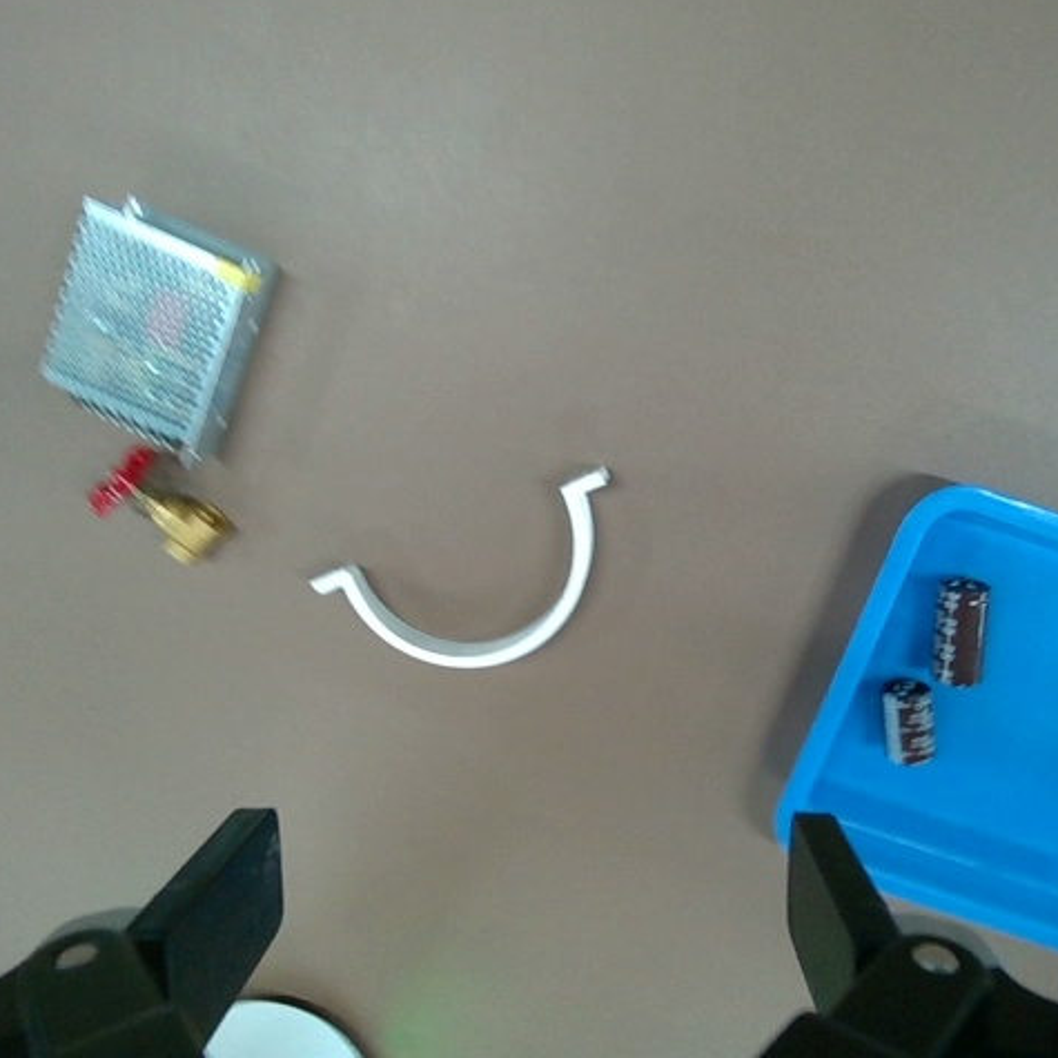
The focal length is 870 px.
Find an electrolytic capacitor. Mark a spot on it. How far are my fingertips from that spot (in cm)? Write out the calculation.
Where the fingertips would meet: at (534, 859), depth ≈ 16.4 cm
Electrolytic capacitor: at (961, 633), depth ≈ 51.2 cm
Forward = object depth - fingertip depth = 51.2 - 16.4 = 34.8 cm
Right of the fingertips ≈ 23.2 cm
Down from the fingertips ≈ -0.2 cm
Total distance = √(forward² + right² + down²) = √(34.8² + 23.2² + (-0.2)²) = 41.8 cm
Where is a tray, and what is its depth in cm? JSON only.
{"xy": [1005, 834], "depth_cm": 57.1}
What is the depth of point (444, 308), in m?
0.520
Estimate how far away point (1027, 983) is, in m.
0.597
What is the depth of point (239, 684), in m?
0.593
